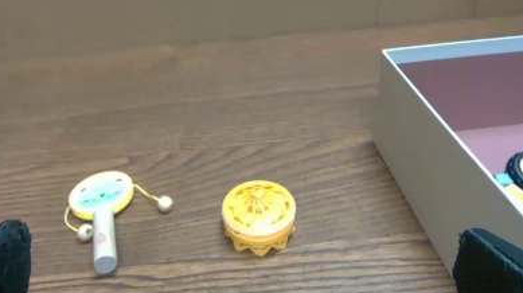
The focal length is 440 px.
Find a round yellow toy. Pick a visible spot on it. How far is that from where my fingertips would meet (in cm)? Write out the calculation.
Where the fingertips would meet: at (241, 243), depth ≈ 9.5 cm
Round yellow toy: at (258, 208), depth ≈ 30.4 cm
Forward = object depth - fingertip depth = 30.4 - 9.5 = 20.9 cm
Right of the fingertips ≈ 1.0 cm
Down from the fingertips ≈ 5.0 cm
Distance = √(forward² + right² + down²) = √(20.9² + 1.0² + 5.0²) = 21.5 cm
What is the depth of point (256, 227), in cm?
29.0
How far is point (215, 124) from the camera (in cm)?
43.9
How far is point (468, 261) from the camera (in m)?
0.09
